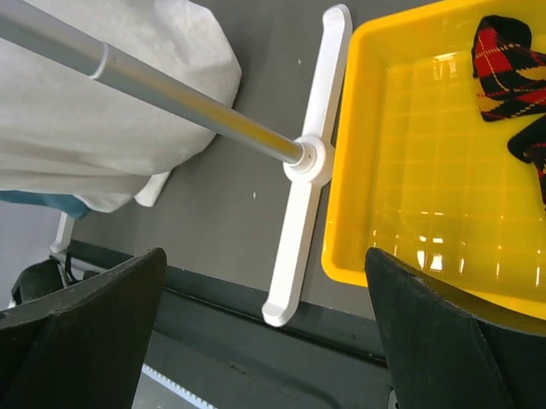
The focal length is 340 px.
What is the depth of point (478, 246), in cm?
28.5
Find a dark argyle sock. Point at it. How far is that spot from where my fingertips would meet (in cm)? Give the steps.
Where the fingertips would meet: pixel (264, 252), depth ≈ 14.9 cm
Dark argyle sock: pixel (508, 70), depth ≈ 24.6 cm
Ahead = object depth - fingertip depth = 24.6 - 14.9 = 9.7 cm
Right of the fingertips ≈ 17.9 cm
Down from the fingertips ≈ -12.2 cm
Distance = √(ahead² + right² + down²) = √(9.7² + 17.9² + (-12.2)²) = 23.7 cm
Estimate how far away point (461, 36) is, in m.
0.298
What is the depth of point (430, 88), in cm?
33.2
